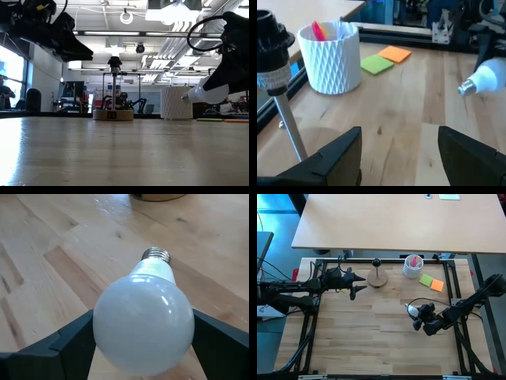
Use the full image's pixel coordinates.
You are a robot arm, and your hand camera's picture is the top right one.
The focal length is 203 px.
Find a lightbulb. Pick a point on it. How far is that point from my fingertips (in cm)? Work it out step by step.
Where the fingertips would meet: at (403, 136), depth: about 11.0 cm
Lightbulb: at (488, 78), depth: about 34.1 cm
Ahead = object depth - fingertip depth = 34.1 - 11.0 = 23.1 cm
Right of the fingertips: about 16.6 cm
Down from the fingertips: about -5.7 cm
Total distance = sqrt(ahead^2 + right^2 + down^2) = sqrt(23.1^2 + 16.6^2 + (-5.7)^2) = 29.0 cm
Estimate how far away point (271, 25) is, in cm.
14.7
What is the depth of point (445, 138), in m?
0.096
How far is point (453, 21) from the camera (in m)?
0.590
